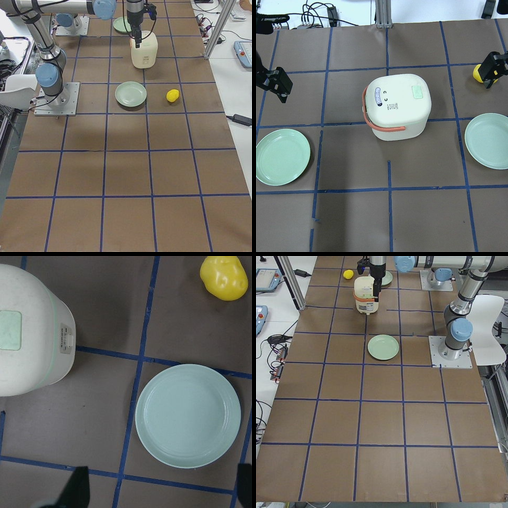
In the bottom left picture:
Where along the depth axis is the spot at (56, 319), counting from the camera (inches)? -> The z-distance from the camera to the spot at (56, 319) is 13.0 in.
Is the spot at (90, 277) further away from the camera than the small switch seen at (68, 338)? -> yes
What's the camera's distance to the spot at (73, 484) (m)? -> The spot at (73, 484) lies at roughly 0.126 m from the camera.
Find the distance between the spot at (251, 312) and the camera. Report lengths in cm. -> Looking through the camera, the spot at (251, 312) is about 45.3 cm away.
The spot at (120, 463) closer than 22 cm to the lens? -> no
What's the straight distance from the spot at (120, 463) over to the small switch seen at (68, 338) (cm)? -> The distance separating the spot at (120, 463) and the small switch seen at (68, 338) is roughly 26.8 cm.
